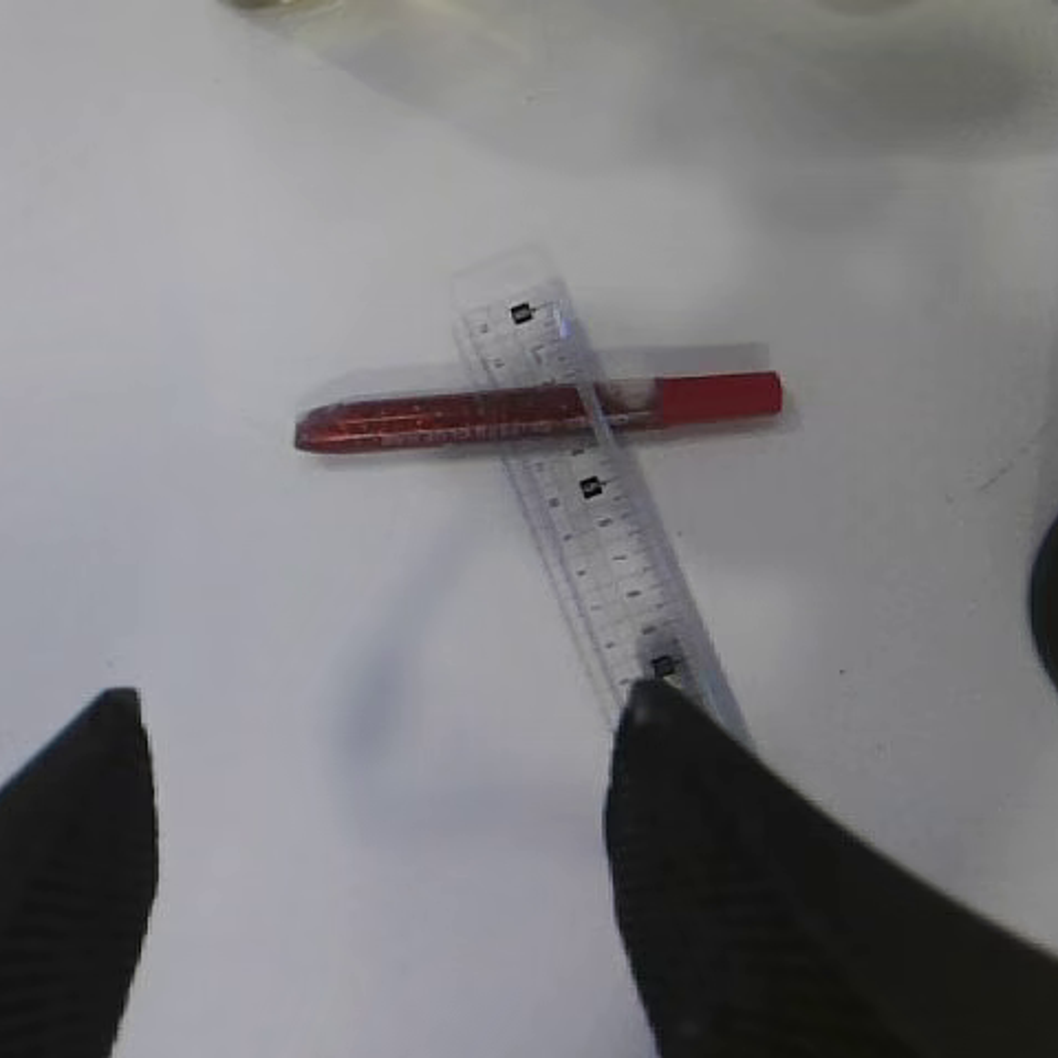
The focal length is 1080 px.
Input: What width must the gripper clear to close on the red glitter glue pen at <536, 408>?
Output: 1.4 cm
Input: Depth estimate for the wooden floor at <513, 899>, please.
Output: no wooden floor in this image
